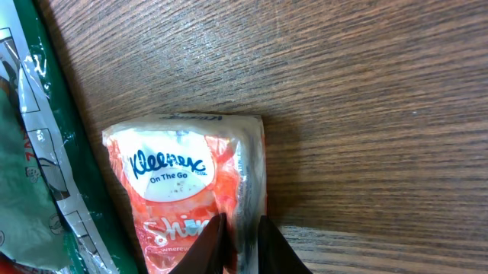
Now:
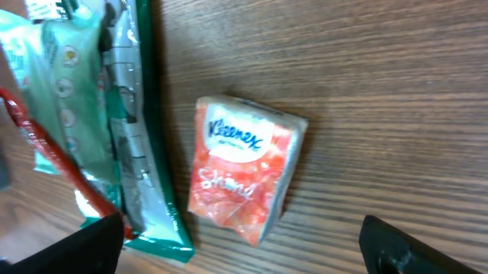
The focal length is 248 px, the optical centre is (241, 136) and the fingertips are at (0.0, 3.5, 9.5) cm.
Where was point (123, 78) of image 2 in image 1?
[38, 148]
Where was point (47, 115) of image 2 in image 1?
out of view
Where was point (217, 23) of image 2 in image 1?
[134, 63]
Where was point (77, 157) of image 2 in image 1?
[3, 251]
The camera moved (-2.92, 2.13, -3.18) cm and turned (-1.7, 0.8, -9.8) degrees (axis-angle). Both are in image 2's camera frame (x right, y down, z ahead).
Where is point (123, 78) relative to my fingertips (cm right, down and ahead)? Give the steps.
In image 1: (38, 148)
Lens distortion: small
With the camera's turn undone = (38, 148) rotated by (1.7, -0.8, 9.8) degrees = (34, 105)
Parallax in x = 34 - 123 = -89 px
Pixels from centre = 34 - 241 = -207 px
Depth = (focal length * move right - pixels from centre * move ahead) / parallax = (248 * (-2.92) - (-207) * (-3.18)) / (-89) = (-724.16 - 658.26) / (-89) = -1382.42 / (-89) = 15.5 cm
Right of the camera = (x - centre x) * depth / focal length = (123 - 241) * 15.5 / 248 = -7.4 cm
Down from the camera = (y - centre y) * depth / focal length = (78 - 136) * 15.5 / 248 = -3.6 cm
From the fingertips = (right, down, depth) - fingertips = (-7.4, -3.6, 15.5) - (0.0, 3.5, 9.5) = (-7.4, -7.1, 6.0) cm
Between the fingers? no
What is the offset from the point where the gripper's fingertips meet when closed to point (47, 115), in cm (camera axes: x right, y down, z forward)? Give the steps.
In image 1: out of view, so can't triangulate
Estimated depth ~ 15.6 cm
Right of the camera ~ -12.4 cm
Down from the camera ~ -1.4 cm
From the fingertips = (right, down, depth) - fingertips = (-12.4, -1.4, 15.6) - (0.0, 3.5, 9.5) = (-12.4, -4.9, 6.1) cm
Between the fingers? no
